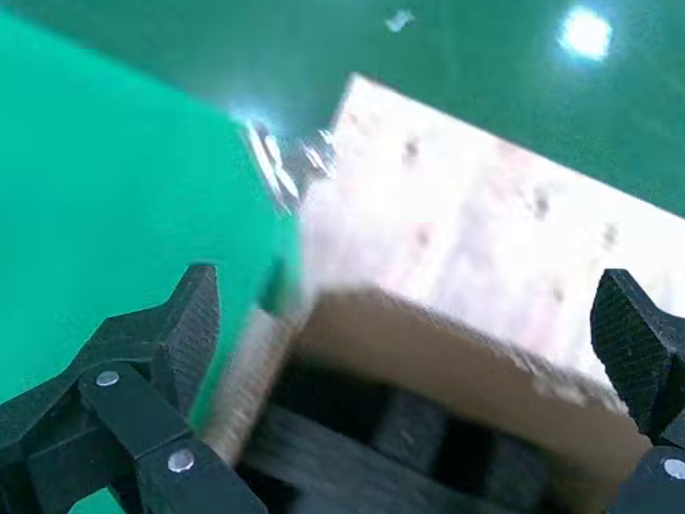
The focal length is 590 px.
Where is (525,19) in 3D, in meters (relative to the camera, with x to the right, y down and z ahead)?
(0.173, -0.225, 0.547)

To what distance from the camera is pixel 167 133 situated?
481 millimetres

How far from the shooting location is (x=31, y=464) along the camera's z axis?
0.092 meters

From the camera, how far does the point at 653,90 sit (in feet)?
1.804

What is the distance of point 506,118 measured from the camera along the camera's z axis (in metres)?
0.528

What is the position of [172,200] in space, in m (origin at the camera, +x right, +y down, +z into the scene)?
(-0.132, -0.045, 0.470)

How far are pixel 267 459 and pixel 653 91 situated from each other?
482 mm

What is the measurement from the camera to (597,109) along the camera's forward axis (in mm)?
539

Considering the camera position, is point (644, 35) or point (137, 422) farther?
point (644, 35)

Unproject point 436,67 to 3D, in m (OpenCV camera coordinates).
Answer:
(0.085, -0.172, 0.530)

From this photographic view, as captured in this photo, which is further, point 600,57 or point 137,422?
point 600,57

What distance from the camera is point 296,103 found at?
50.9cm

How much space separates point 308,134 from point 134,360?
1.351 ft

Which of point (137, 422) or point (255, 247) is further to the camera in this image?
point (255, 247)

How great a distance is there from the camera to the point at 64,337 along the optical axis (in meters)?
0.438

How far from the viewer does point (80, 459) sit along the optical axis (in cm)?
9.9

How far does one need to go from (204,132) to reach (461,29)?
0.254m

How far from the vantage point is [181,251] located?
1.516ft

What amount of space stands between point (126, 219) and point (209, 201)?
0.063m

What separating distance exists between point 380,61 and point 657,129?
0.270 metres

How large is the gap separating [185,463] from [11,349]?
407mm
